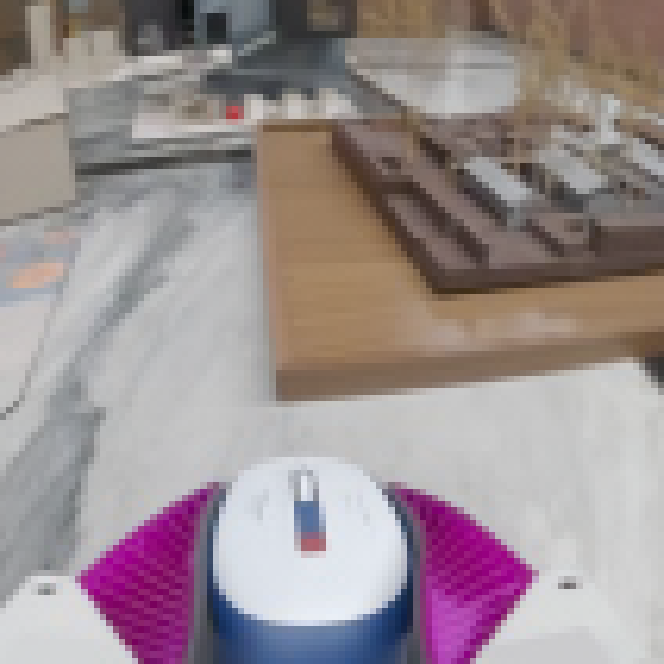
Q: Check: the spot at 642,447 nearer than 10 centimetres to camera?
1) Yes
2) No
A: 2) No
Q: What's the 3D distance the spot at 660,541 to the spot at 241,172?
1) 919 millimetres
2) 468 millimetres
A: 2) 468 millimetres
